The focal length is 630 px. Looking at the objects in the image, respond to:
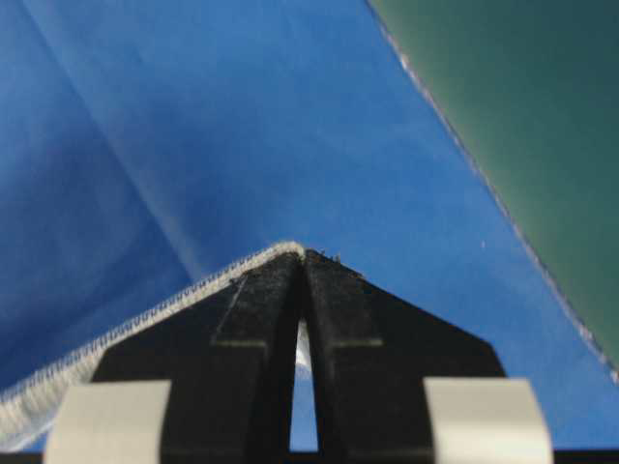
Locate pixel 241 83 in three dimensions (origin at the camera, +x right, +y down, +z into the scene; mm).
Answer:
(-35, -86, 344)

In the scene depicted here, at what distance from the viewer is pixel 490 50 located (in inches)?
14.91

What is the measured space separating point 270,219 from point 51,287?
11.3cm

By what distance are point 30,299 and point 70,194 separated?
55 millimetres

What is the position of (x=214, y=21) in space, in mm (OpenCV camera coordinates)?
(-51, -122, 350)

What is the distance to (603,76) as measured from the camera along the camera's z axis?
38.8 cm

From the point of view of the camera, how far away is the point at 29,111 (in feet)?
1.066

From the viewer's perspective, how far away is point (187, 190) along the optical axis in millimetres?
327

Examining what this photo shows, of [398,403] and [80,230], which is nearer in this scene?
[398,403]

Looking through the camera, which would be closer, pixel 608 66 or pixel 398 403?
pixel 398 403

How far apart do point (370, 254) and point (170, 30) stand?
0.540 ft

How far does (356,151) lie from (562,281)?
0.450 feet

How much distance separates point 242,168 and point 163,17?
3.80 inches

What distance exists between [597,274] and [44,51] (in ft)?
1.075

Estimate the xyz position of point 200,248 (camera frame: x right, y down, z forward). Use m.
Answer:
(-0.053, 0.004, 0.320)

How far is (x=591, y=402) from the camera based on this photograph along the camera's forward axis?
33.4 cm

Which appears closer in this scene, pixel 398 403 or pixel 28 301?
pixel 398 403

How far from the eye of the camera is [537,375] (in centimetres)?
33.3

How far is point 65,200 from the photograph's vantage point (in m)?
0.318

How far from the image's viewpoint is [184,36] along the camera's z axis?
34.6 cm

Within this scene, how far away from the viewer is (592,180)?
37.1cm
